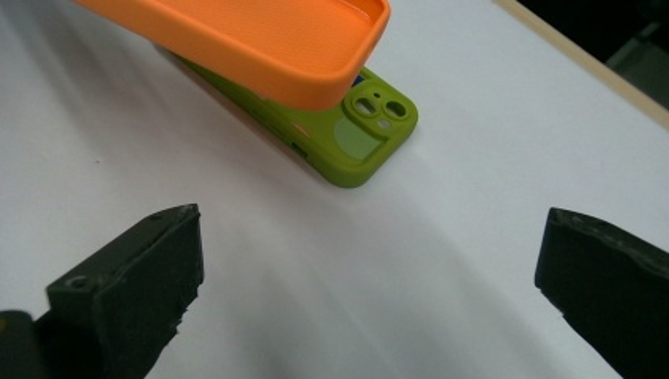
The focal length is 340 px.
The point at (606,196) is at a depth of 22.0 cm.
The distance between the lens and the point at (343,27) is 13.3 cm.
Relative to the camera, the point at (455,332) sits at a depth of 14.9 cm.
